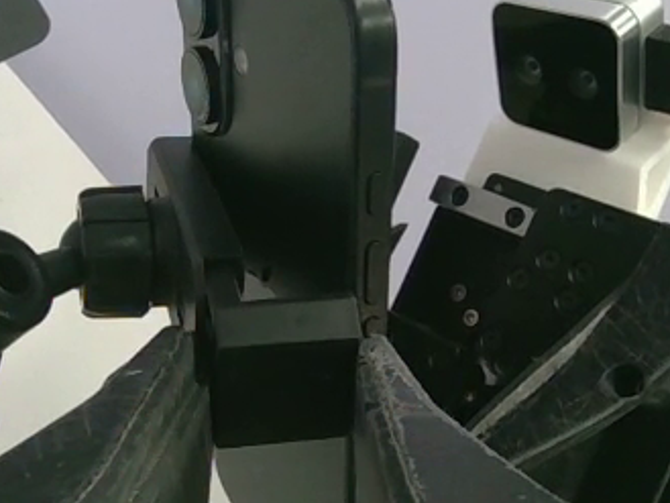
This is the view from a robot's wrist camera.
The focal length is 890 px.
Q1. does the spot at (616, 410) exceed 35 cm in distance from the camera
[A] No
[B] Yes
A1. A

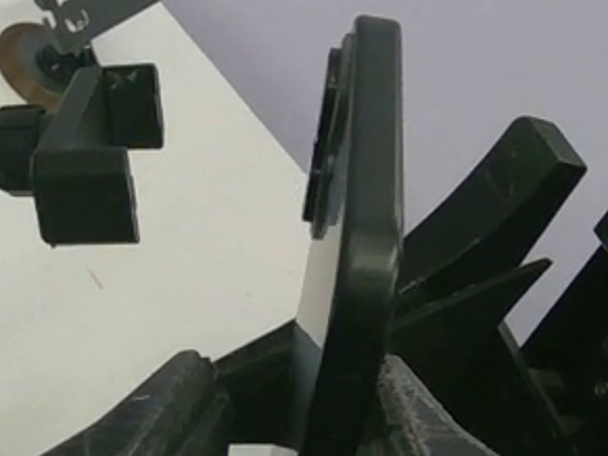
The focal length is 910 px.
Q2. does the spot at (542, 164) exceed 11 cm in distance from the camera
[A] Yes
[B] No
A2. A

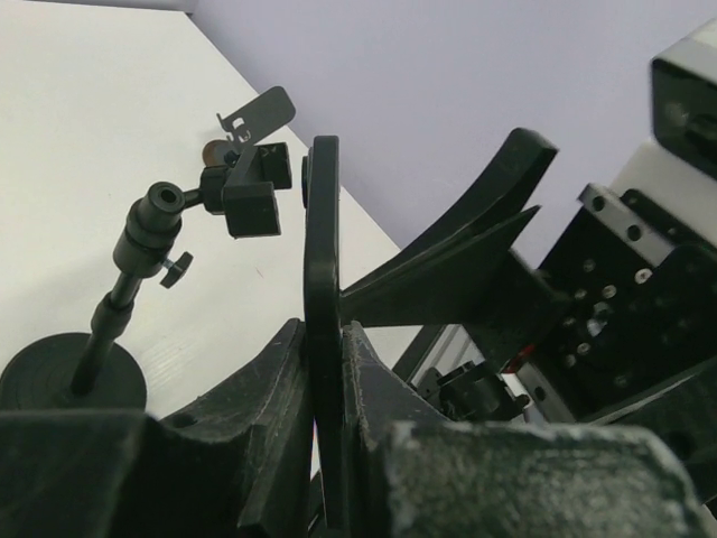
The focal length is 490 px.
Q3. does the spot at (415, 246) exceed 40 cm in distance from the camera
[A] Yes
[B] No
A3. B

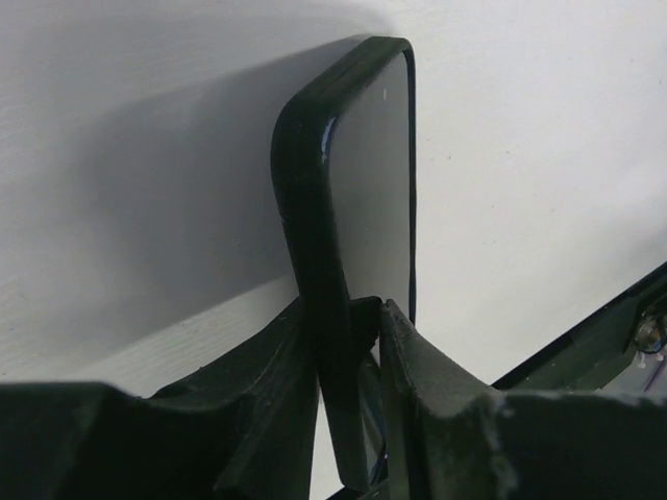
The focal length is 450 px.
Q4. does the spot at (462, 205) exceed 38 cm in distance from the camera
[A] Yes
[B] No
A4. B

